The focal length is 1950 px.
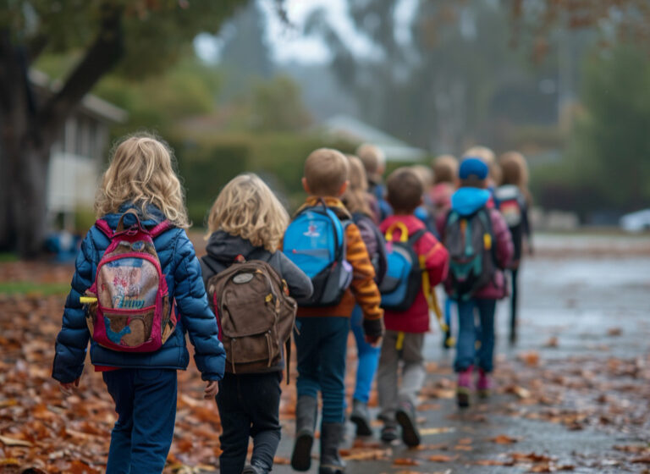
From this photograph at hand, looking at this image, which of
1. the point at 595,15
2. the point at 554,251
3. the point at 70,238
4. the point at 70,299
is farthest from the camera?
the point at 554,251

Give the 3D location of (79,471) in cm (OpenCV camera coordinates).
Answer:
(-128, 122, 1020)

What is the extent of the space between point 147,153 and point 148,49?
36.5 m

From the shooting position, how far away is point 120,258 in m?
7.50

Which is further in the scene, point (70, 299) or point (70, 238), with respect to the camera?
point (70, 238)

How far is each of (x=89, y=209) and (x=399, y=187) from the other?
54448 mm

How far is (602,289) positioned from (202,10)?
9514 mm

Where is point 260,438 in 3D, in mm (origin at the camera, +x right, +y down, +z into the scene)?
(-301, 935, 9086)

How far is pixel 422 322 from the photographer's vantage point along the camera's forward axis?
41.4ft

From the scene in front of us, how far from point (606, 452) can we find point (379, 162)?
5341mm

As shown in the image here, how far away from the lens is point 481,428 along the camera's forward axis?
13.0 meters

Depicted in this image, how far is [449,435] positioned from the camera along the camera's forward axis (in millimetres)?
12687

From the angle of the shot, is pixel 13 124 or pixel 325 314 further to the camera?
pixel 13 124

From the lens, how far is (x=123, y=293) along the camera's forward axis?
24.5 feet

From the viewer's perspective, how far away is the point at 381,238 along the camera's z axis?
11.6 m

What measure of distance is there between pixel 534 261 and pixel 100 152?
26803mm

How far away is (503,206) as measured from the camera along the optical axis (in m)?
18.7

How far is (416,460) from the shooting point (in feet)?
37.3

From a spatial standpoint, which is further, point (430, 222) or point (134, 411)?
point (430, 222)

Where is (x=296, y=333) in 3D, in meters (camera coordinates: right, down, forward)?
(-0.15, 0.52, 10.56)

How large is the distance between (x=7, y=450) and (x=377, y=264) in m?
2.47

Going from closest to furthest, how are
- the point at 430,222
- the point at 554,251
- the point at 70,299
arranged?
the point at 70,299
the point at 430,222
the point at 554,251

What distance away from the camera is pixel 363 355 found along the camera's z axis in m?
12.9
